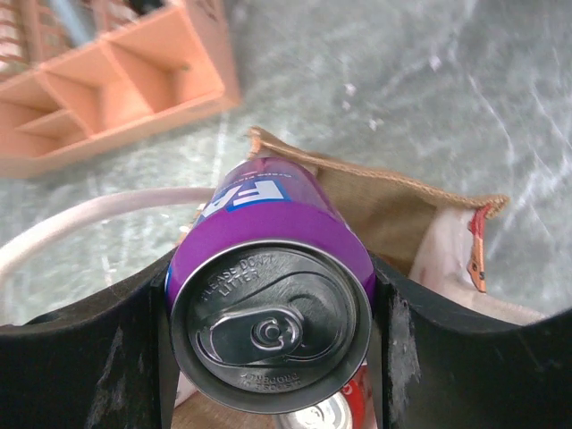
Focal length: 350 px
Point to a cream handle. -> [81, 223]
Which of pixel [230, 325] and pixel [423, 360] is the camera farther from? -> My answer is pixel [230, 325].
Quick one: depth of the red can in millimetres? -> 224mm from the camera.
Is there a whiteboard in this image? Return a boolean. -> False
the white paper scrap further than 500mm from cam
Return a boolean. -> I can't spot any white paper scrap.
